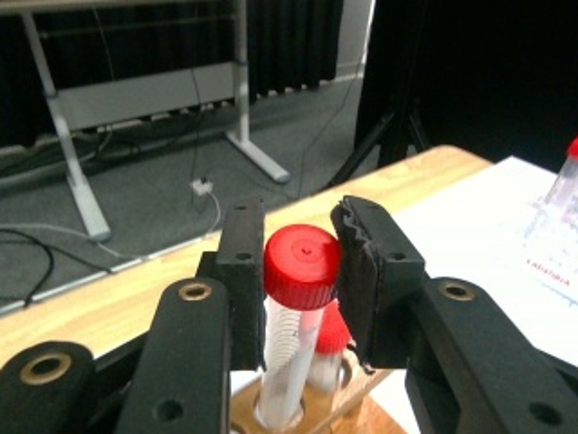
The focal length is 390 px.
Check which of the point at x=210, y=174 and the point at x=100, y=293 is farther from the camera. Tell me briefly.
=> My answer is the point at x=210, y=174.
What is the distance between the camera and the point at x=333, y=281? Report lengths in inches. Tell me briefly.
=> It's about 3.4 in away.
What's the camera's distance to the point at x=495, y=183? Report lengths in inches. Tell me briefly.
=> Approximately 20.1 in.
